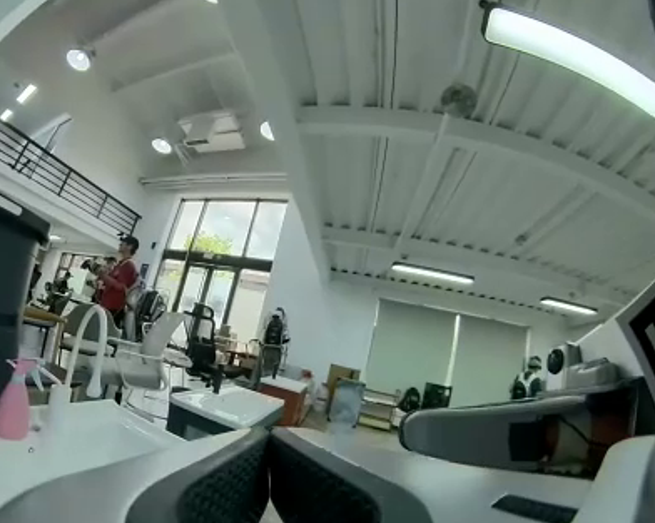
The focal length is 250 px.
The depth of pixel (395, 172) is 2.48 m.
The depth of pixel (141, 420) is 0.55 m.
The depth of pixel (495, 355) is 4.86 m.
The depth of pixel (346, 151) is 2.31 m.
The depth of pixel (483, 238) is 3.19 m.
